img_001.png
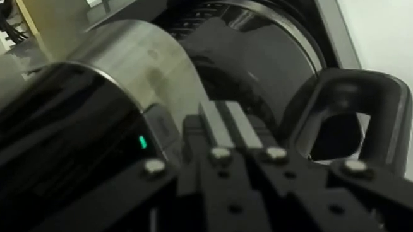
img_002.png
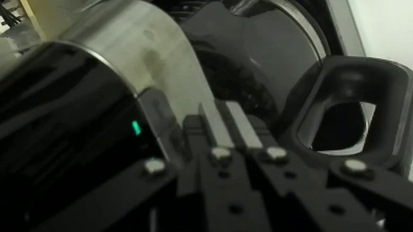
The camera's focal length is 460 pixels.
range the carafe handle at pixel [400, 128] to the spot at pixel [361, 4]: 161mm.
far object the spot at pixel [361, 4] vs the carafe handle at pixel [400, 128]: The spot at pixel [361, 4].
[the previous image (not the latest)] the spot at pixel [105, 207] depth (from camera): 104mm.
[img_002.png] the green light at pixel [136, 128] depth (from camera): 167mm.
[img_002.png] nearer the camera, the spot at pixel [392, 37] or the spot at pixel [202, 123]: The spot at pixel [202, 123].
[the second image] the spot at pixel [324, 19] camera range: 368mm.
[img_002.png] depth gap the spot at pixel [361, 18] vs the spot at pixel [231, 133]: 255mm.
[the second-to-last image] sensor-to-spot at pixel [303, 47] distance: 373mm.
